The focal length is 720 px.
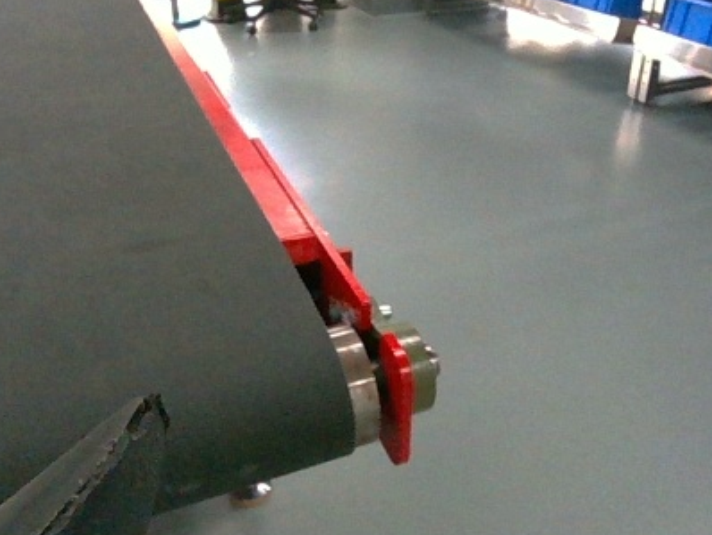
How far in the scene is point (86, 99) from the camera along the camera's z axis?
893 millimetres

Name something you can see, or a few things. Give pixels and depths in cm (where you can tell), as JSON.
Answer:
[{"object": "steel roller", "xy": [356, 378], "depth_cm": 47.1}, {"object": "red end cap", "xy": [398, 392], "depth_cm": 46.8}, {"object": "grey floor", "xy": [571, 278]}]

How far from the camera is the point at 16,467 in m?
0.396

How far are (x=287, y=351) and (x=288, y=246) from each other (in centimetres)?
13.5

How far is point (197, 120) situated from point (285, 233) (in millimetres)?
293

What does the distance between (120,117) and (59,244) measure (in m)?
0.299

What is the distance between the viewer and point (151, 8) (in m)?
1.273

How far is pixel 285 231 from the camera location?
59.7 cm

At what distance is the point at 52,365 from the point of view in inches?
17.98

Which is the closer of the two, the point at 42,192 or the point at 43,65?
the point at 42,192

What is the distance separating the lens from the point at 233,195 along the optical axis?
0.656 m

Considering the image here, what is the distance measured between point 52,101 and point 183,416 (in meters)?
0.607

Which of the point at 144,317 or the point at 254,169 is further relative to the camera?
the point at 254,169

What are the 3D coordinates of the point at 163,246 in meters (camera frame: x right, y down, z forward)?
(-0.154, -0.017, 0.583)

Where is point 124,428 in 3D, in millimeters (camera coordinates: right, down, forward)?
(-29, 20, 91)

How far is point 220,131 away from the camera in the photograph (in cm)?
80.0

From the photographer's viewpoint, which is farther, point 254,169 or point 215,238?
point 254,169

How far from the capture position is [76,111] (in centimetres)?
85.6
